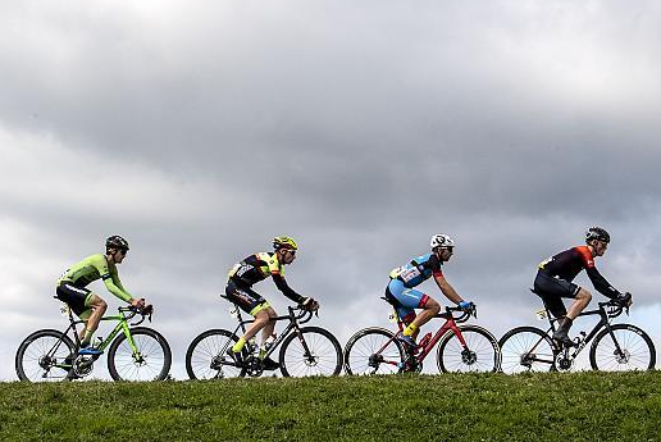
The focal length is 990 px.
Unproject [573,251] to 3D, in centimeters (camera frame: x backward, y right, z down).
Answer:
(-2286, 552, 70)

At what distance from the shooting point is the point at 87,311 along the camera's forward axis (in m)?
22.7

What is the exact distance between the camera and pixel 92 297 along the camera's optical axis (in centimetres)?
2255

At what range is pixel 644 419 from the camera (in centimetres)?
1780

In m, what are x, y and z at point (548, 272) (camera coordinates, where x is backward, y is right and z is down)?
(-23.03, 5.01, 1.18)

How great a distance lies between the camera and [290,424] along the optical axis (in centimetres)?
1782

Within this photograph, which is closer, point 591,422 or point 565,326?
point 591,422

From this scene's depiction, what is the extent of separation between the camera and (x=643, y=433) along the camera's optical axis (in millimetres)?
17277

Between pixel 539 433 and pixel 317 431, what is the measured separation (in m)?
3.88

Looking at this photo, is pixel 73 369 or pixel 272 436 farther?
pixel 73 369

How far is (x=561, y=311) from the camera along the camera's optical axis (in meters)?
22.9

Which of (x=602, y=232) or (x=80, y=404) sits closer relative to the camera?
(x=80, y=404)

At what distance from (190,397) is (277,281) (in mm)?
3676

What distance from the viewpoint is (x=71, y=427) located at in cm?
1790

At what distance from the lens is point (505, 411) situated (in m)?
18.3

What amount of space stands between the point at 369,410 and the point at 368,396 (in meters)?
0.88

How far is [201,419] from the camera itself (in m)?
18.2

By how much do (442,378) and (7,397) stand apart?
355 inches

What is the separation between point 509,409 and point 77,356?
9942mm

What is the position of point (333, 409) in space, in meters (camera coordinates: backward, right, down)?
(-18.53, 0.06, 3.51)

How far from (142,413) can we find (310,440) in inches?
139
